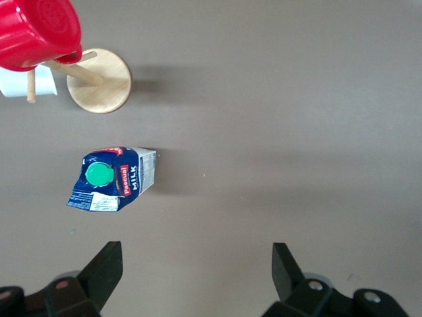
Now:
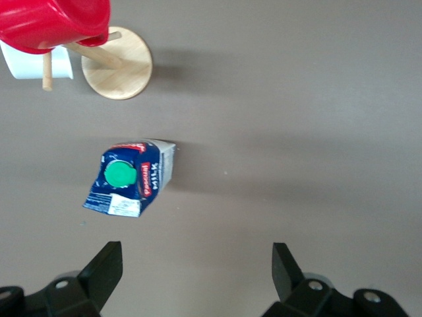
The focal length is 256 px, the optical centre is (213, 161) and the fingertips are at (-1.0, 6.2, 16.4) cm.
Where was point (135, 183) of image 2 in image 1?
[113, 182]
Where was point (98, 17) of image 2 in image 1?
[71, 38]
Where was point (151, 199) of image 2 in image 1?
[132, 198]
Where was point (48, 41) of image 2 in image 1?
[29, 60]
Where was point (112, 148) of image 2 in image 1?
[92, 152]
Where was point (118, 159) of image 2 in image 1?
[97, 161]
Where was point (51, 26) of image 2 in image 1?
[30, 47]
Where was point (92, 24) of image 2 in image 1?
[66, 44]
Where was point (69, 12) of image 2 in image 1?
[45, 35]
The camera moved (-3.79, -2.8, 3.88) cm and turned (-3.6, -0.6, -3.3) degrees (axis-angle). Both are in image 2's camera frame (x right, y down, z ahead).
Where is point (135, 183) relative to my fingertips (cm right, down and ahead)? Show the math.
Same point in image 1: (113, 182)
Lens distortion: small
Without the rotation = (113, 182) rotated by (3.6, 0.6, 3.3) degrees = (116, 160)
Disparity in y = 160 − 183 = -23 px
Pixels from centre = 160 − 161 = -1 px
Depth = (focal length × move down − pixels from centre × move ahead) / disparity = (256 × (-2.8) − (-1) × 3.88) / (-23) = (-716.8 − (-3.88)) / (-23) = -712.92 / (-23) = 31.0 cm
Right of the camera = (x − centre x) × depth / focal length = (135 − 213) × 31.0 / 256 = -9.4 cm
Down from the camera = (y − centre y) × depth / focal length = (183 − 161) × 31.0 / 256 = 2.7 cm
Offset = (right, down, depth) − fingertips = (-9.4, 2.7, 31.0) − (-1.0, 6.2, 16.4) = (-8.4, -3.5, 14.6) cm
Between the fingers? no
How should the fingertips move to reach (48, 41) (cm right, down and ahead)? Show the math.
Same point in image 1: (29, 60)
Lens distortion: small
Without the rotation = (29, 60) rotated by (3.6, 0.6, 3.3) degrees = (35, 31)
Disparity in x = 35 − 48 = -13 px
Pixels from centre = 35 − 213 = -178 px
Depth = (focal length × move right − pixels from centre × move ahead) / disparity = (256 × (-3.79) − (-178) × 3.88) / (-13) = (-970.24 − (-690.64)) / (-13) = -279.6 / (-13) = 21.5 cm
Right of the camera = (x − centre x) × depth / focal length = (48 − 213) × 21.5 / 256 = -13.9 cm
Down from the camera = (y − centre y) × depth / focal length = (41 − 161) × 21.5 / 256 = -10.1 cm
Offset = (right, down, depth) − fingertips = (-13.9, -10.1, 21.5) − (-1.0, 6.2, 16.4) = (-12.9, -16.3, 5.1) cm
Between the fingers? no
